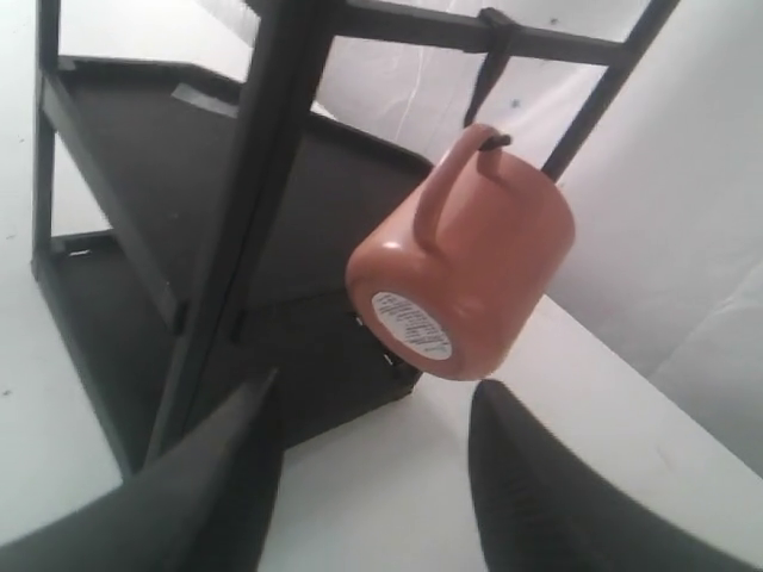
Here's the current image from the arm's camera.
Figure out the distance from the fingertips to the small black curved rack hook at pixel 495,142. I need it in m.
It's 0.172 meters.

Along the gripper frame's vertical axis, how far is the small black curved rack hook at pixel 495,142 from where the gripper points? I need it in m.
It's 0.031 meters up in the gripper's frame.

